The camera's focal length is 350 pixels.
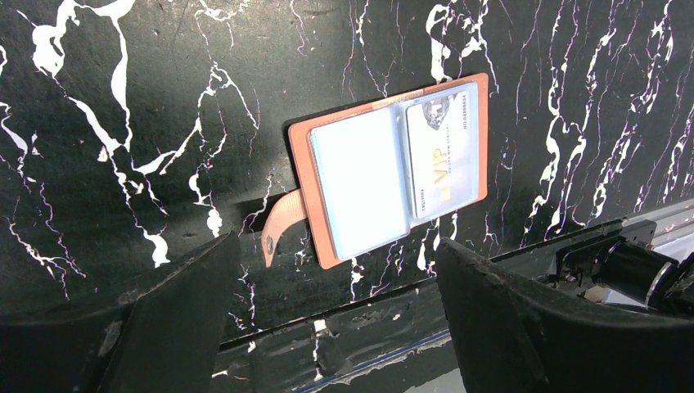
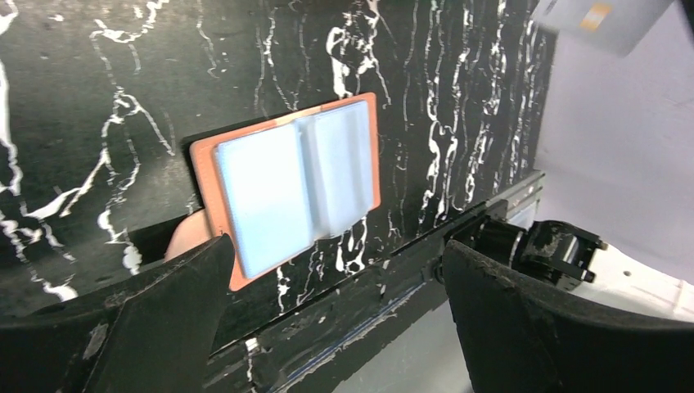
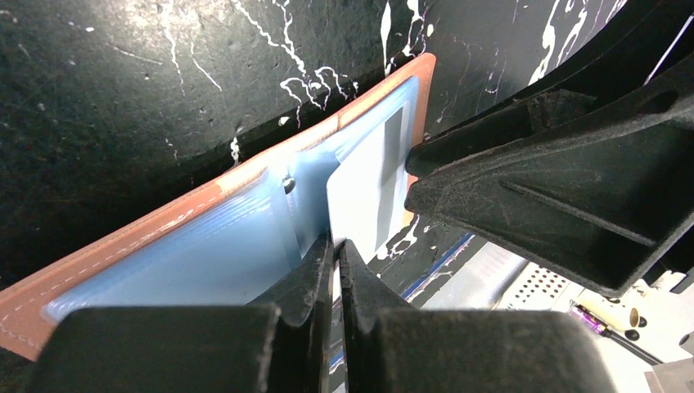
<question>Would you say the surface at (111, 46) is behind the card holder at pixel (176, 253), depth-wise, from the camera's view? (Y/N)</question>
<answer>N</answer>
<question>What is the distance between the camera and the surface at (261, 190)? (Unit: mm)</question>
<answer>Looks like 114 millimeters.</answer>
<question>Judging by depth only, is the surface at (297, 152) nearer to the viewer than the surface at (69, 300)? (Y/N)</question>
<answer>N</answer>
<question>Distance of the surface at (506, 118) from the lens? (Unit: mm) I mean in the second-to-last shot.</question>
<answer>Estimated at 522 millimeters.</answer>
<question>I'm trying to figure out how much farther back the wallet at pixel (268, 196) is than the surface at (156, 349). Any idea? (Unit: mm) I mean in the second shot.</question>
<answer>The gap is 147 millimeters.</answer>
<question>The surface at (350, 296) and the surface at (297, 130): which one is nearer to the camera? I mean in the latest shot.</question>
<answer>The surface at (350, 296) is closest.</answer>
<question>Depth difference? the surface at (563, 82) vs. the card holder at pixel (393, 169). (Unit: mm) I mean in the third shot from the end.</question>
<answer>That's about 66 millimeters.</answer>
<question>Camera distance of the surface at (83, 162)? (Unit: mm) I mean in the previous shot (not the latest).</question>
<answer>Its depth is about 165 millimeters.</answer>
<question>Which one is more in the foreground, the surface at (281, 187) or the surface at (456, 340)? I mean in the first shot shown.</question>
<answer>The surface at (456, 340) is nearer.</answer>
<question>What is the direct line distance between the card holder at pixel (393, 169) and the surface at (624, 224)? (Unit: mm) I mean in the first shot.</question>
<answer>I get 393 millimeters.</answer>
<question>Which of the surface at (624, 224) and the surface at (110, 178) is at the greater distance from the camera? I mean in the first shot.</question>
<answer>It would be the surface at (624, 224).</answer>
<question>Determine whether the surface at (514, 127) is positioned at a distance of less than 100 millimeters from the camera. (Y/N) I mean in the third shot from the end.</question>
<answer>N</answer>
